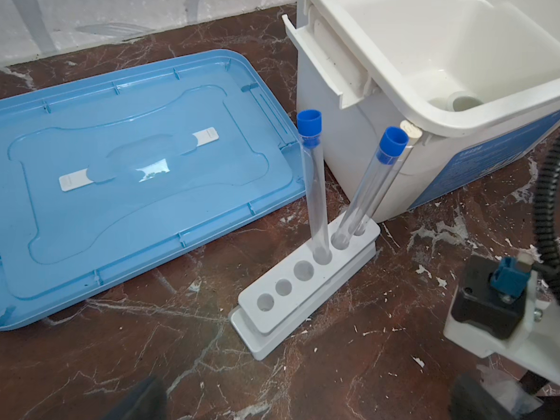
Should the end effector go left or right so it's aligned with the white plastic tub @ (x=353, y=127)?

Right

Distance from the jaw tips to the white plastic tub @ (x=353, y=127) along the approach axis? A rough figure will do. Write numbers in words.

Two hundred thirty-five millimetres

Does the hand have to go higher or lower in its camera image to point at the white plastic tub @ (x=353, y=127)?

Up

